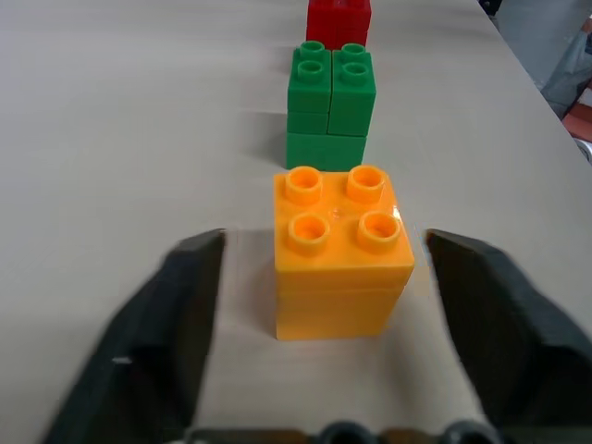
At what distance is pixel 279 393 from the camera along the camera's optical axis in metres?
0.091

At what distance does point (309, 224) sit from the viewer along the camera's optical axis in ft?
0.286

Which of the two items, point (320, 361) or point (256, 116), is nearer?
point (320, 361)

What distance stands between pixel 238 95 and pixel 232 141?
0.114ft

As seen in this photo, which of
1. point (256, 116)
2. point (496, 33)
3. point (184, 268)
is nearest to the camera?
point (184, 268)

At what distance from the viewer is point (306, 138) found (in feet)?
0.457

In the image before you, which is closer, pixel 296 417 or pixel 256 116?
pixel 296 417

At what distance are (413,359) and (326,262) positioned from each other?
0.041 meters

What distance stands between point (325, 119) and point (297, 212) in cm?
5.4

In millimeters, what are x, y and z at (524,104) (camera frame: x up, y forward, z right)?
(61, 188, 119)

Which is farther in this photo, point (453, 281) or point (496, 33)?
point (496, 33)

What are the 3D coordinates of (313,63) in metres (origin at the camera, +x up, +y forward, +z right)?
(0.058, 0.132, 0.007)

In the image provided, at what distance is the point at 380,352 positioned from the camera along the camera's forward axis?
9.9cm

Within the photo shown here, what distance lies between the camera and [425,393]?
3.65 inches

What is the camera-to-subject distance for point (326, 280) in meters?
0.084

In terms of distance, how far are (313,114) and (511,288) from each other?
8.8 centimetres

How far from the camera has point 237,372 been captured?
9.3cm

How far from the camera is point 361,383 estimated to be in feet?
0.308

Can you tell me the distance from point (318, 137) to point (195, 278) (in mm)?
80

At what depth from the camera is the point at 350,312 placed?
0.306 ft

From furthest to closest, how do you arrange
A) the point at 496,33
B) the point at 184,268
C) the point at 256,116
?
the point at 496,33, the point at 256,116, the point at 184,268

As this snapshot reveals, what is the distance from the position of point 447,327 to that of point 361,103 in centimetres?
7.9

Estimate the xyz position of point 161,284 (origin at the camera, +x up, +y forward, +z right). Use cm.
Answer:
(-1.3, 7.5, -2.7)
